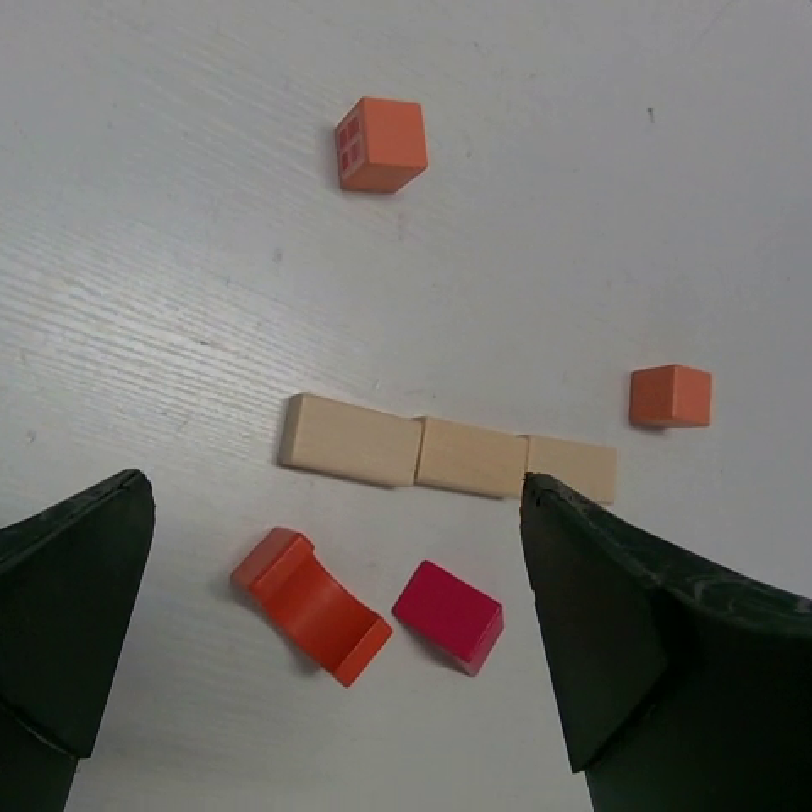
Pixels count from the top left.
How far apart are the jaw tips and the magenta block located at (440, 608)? around 17.0 cm
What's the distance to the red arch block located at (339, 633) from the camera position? around 27.1 cm
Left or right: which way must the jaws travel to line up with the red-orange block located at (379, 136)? right
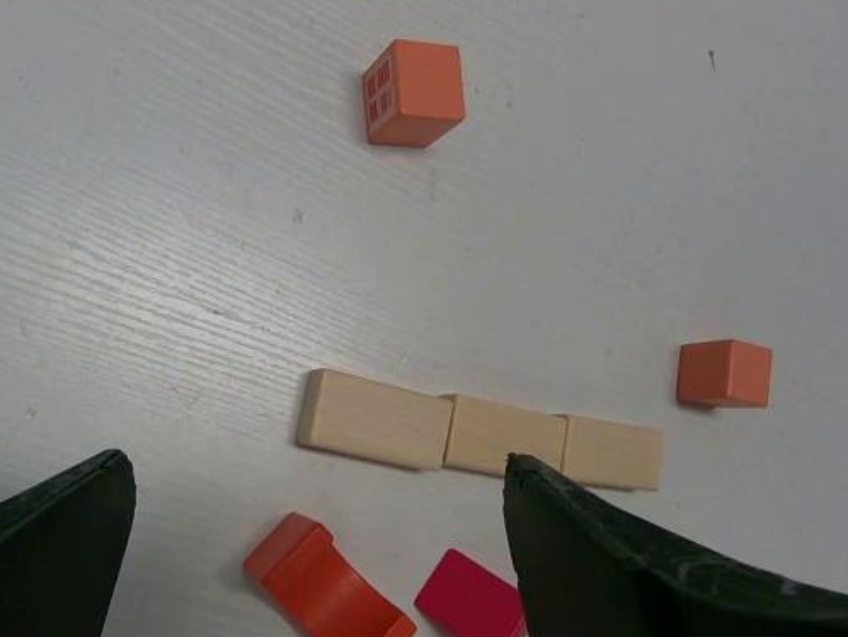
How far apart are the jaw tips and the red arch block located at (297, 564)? around 9.5 cm
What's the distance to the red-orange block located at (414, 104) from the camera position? around 25.5 cm
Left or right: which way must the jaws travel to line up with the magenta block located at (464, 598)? right
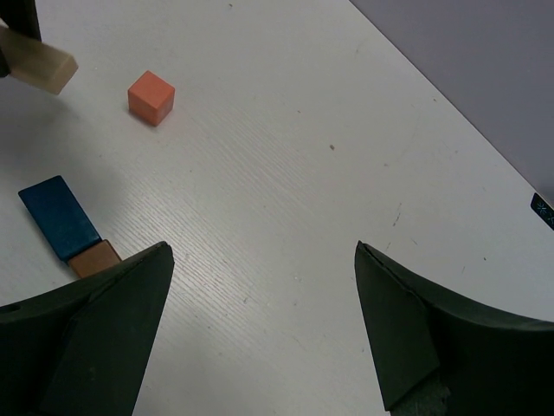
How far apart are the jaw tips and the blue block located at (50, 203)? around 18.5 cm
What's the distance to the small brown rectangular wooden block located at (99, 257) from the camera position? around 24.3 cm
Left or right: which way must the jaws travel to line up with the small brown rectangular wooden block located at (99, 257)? left
